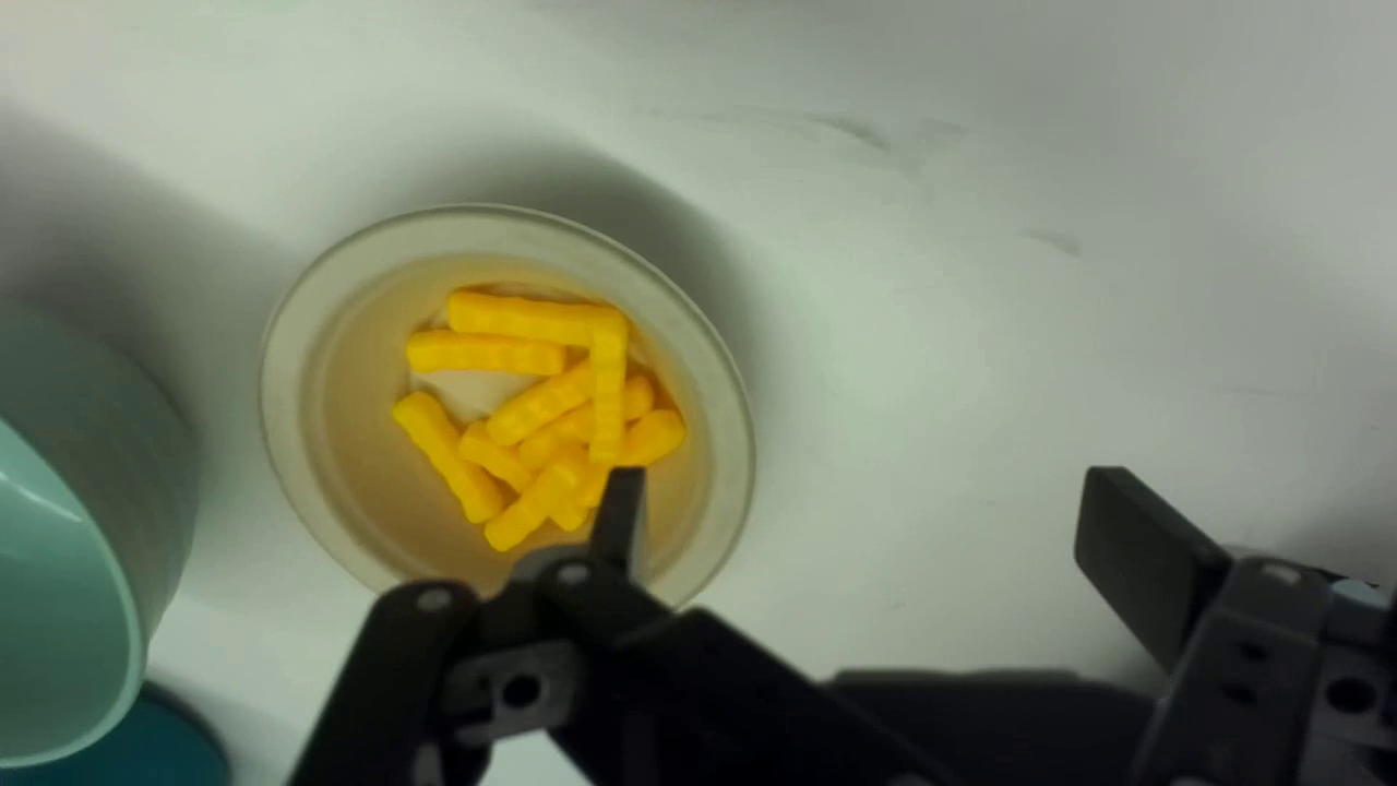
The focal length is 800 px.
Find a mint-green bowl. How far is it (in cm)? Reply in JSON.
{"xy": [99, 478], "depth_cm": 23.6}
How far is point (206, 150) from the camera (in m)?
0.253
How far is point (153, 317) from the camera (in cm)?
28.4
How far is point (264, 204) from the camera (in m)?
0.260
